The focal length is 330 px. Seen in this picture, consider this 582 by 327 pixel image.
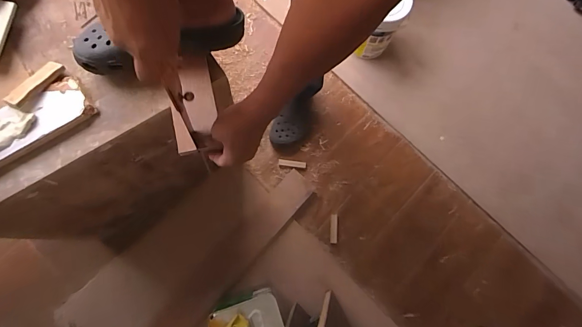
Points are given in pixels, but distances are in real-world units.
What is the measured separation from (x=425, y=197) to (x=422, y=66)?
46.9 centimetres

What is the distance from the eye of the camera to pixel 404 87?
117.3 centimetres

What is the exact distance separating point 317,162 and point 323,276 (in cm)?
35.8

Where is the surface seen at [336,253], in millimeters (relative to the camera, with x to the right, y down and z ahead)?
(138, 276, 1001)

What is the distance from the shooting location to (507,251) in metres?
1.043

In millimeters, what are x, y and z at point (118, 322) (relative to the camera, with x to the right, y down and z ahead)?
(-466, 431, 883)

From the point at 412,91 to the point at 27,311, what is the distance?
56.04 inches

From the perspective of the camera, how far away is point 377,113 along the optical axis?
1.121m

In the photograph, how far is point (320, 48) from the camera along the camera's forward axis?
0.316 m

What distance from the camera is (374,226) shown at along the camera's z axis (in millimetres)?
1040

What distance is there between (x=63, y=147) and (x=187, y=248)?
49.7cm

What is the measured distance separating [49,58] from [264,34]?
0.745 metres

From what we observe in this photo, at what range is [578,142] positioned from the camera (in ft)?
4.019

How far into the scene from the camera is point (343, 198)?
41.34 inches

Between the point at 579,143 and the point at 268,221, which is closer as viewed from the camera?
the point at 268,221

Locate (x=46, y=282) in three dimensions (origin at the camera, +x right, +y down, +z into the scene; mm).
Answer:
(-787, 384, 1049)

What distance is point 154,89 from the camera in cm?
56.9

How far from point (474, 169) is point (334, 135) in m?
0.482

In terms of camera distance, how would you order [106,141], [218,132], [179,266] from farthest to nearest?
[179,266]
[106,141]
[218,132]

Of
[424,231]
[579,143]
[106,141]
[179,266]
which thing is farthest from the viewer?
[579,143]

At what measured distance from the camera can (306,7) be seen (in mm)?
319

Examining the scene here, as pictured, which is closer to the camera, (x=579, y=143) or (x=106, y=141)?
(x=106, y=141)

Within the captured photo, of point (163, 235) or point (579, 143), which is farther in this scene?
point (579, 143)
